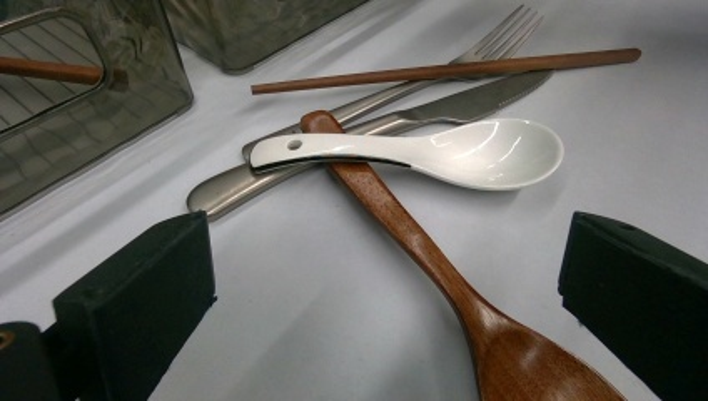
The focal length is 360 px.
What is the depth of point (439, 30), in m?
0.250
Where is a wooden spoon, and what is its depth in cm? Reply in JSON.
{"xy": [526, 368], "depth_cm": 10.6}
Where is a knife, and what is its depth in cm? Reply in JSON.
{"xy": [237, 186], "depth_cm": 15.4}
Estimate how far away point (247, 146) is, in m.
0.169
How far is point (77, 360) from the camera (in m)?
0.056
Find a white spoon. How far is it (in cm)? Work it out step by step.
Pixel: (495, 154)
Edges: (251, 154), (561, 154)
Size in the image = 561 - 251 = 310 px
Real size: about 13.2 cm
Distance from the camera = focal length * real size / size in the image = 360 * 13.2 / 310 = 15.3 cm
